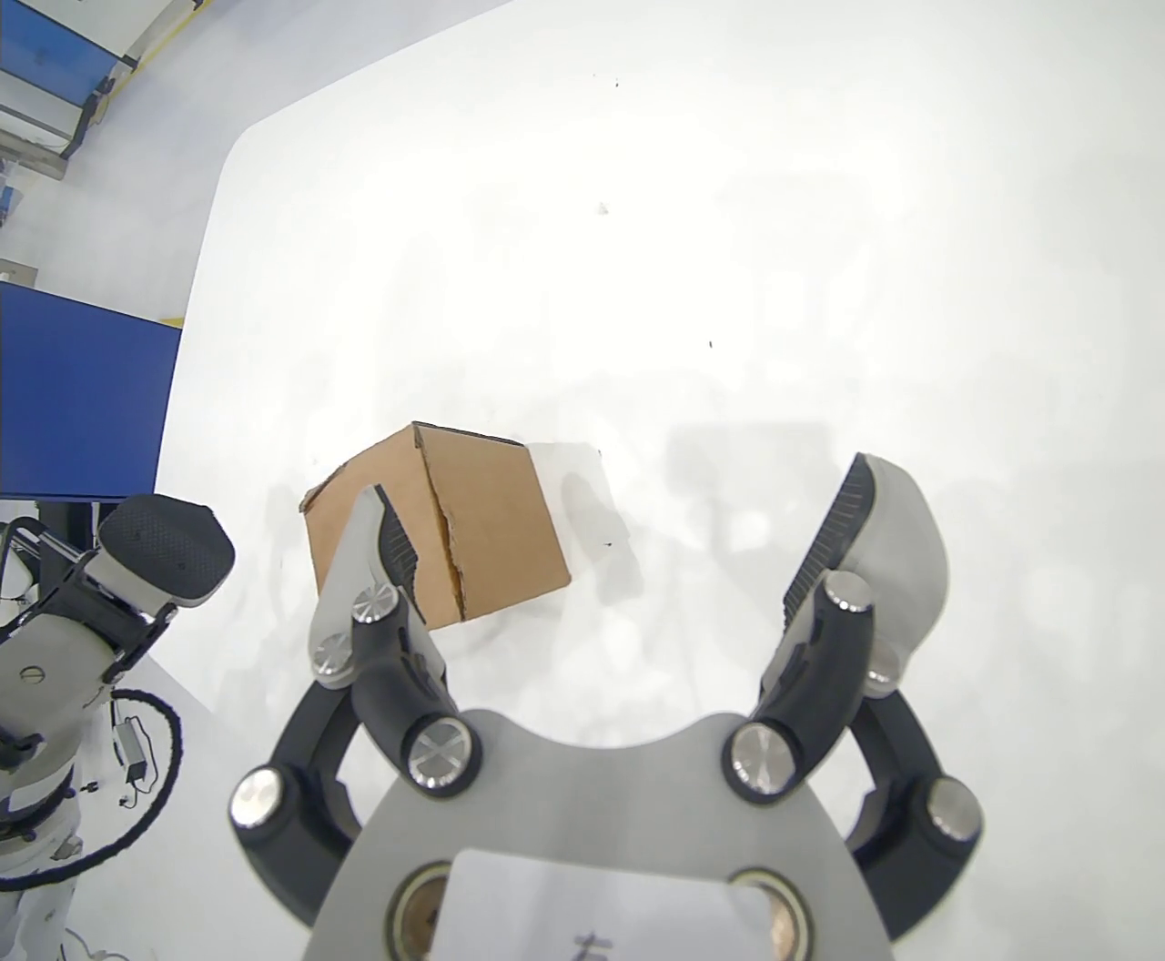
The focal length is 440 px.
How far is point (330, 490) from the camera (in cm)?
19.1
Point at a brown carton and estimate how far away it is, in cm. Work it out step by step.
Position in the image: (467, 495)
Opposite edges: (395, 433), (457, 621)
Span in the image = sqrt((457 - 395)^2 + (621 - 433)^2) = 198 px
True span ≈ 7.8 cm
Distance from the camera = focal length * true span / span in the image = 440 * 7.8 / 198 = 17.3 cm
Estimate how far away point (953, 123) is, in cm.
17.5
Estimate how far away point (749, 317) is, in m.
0.204
